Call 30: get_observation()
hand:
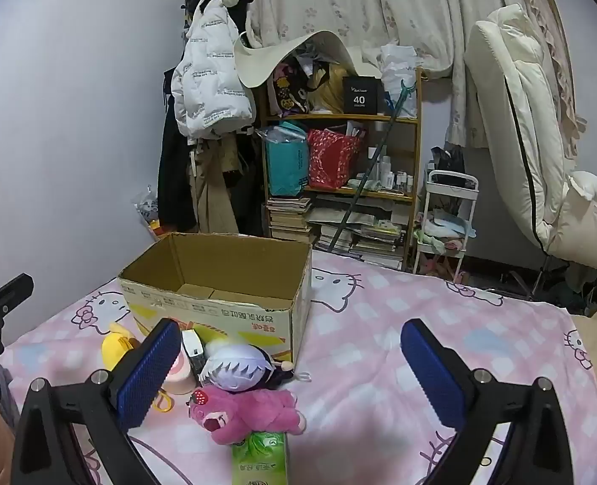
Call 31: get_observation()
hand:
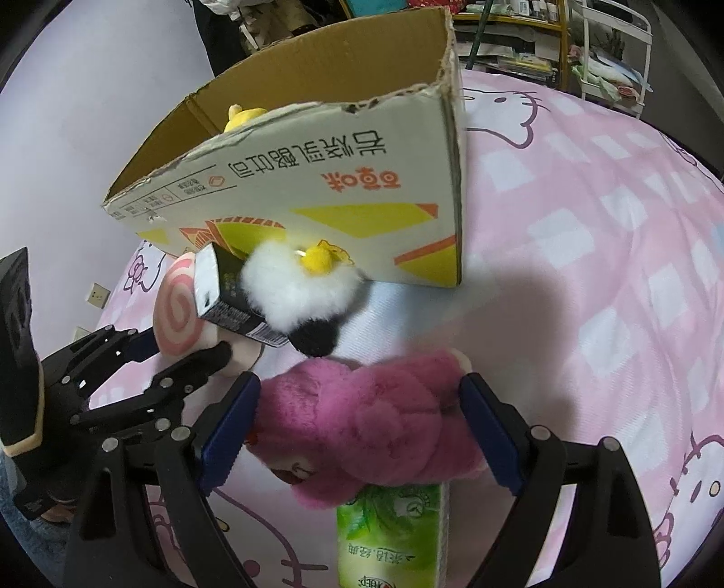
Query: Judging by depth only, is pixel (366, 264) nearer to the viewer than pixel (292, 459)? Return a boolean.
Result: false
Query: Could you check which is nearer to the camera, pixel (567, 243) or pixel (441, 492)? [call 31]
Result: pixel (441, 492)
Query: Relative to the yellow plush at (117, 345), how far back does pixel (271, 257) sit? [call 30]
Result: about 15.2 centimetres
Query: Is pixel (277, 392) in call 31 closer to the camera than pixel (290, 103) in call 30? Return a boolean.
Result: true
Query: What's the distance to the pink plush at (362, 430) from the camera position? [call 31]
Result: about 8.6 centimetres
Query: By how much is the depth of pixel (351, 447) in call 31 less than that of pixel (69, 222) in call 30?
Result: 74.8 centimetres
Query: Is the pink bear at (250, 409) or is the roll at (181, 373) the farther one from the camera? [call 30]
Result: the roll
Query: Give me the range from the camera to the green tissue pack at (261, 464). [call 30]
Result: about 17.4 centimetres
